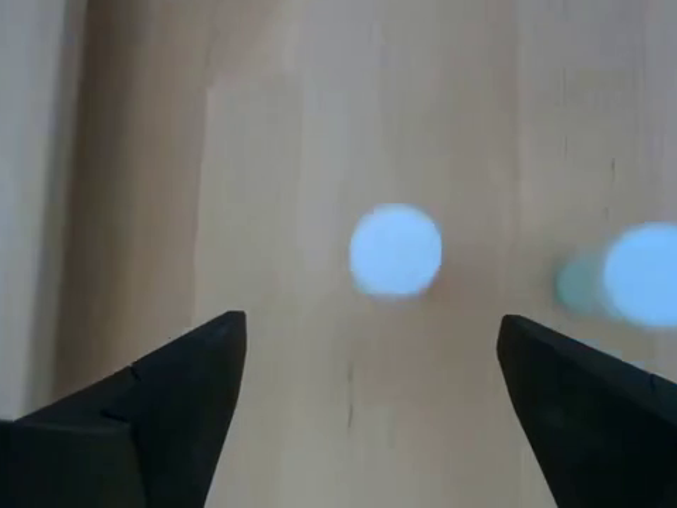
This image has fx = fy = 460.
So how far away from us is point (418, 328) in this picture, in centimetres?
18.5 centimetres
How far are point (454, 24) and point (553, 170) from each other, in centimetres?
7.6 centimetres
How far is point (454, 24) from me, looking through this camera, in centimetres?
19.7 centimetres
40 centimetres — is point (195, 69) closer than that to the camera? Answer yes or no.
yes
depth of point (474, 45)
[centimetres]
19.4 centimetres
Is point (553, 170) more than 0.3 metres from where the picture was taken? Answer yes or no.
no
